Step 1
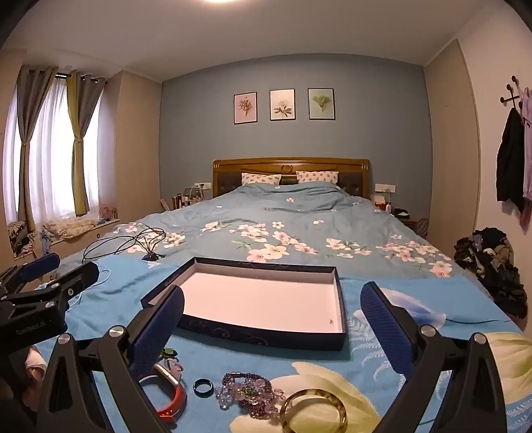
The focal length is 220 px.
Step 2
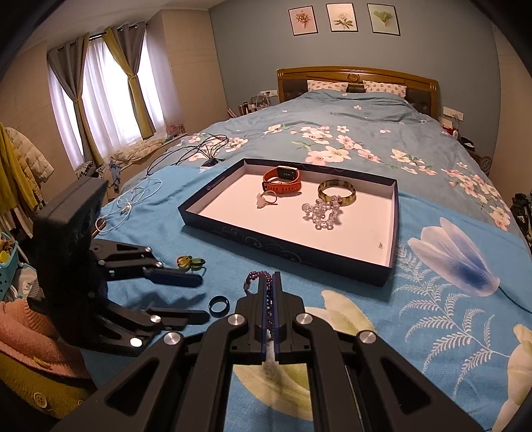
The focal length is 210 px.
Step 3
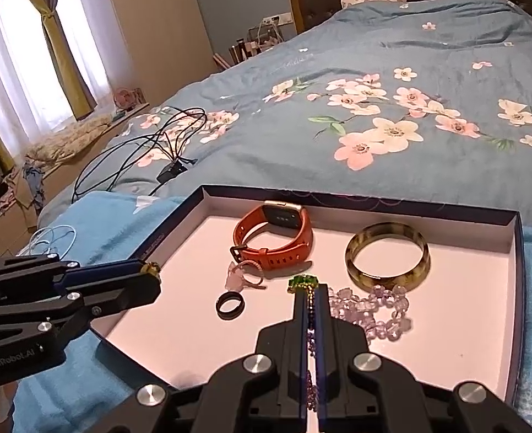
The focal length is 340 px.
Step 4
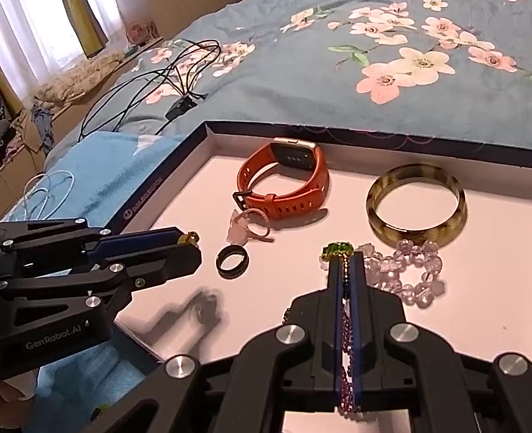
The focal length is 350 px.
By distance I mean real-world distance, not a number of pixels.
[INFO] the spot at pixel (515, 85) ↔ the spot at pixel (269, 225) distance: 0.4 m
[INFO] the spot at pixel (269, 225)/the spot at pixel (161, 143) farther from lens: The spot at pixel (161, 143)
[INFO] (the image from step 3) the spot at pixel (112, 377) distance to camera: 0.2 m
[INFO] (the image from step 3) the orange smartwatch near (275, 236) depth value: 0.3 m
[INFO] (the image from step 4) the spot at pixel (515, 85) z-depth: 0.4 m
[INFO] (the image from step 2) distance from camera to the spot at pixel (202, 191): 0.3 m
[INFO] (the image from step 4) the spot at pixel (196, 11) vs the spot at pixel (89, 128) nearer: The spot at pixel (89, 128)
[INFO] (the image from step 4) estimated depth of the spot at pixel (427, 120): 0.4 m
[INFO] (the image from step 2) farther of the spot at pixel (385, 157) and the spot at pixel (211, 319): The spot at pixel (385, 157)
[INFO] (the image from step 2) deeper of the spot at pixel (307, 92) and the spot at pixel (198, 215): The spot at pixel (307, 92)
